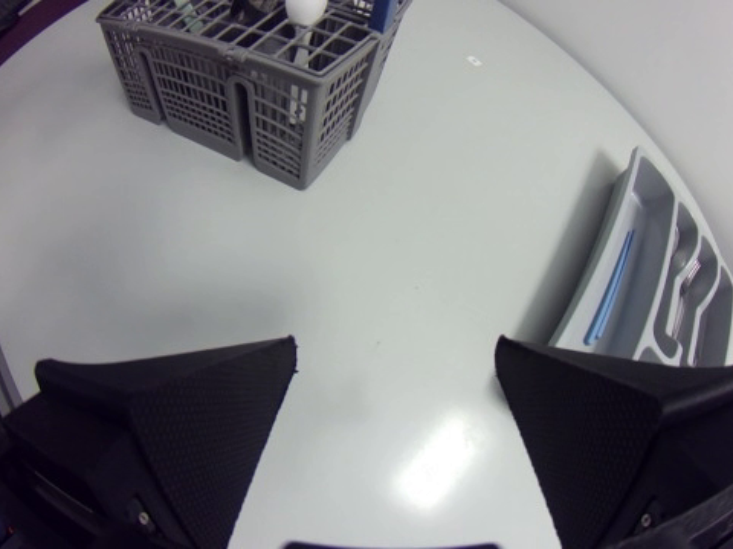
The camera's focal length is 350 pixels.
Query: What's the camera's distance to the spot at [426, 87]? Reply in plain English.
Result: The distance from the camera to the spot at [426, 87] is 336 millimetres.
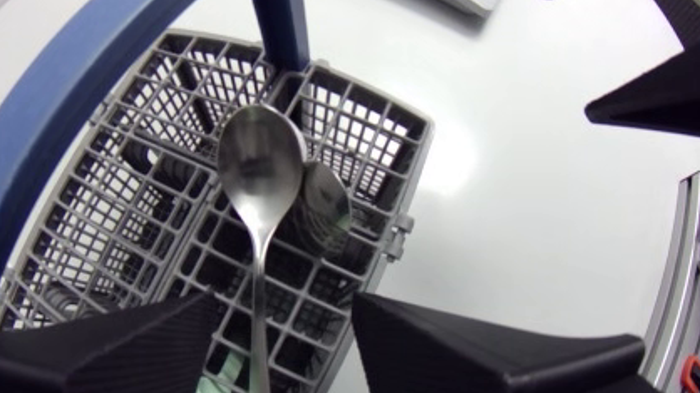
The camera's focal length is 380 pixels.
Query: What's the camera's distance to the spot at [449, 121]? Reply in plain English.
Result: The distance from the camera to the spot at [449, 121] is 309 millimetres.
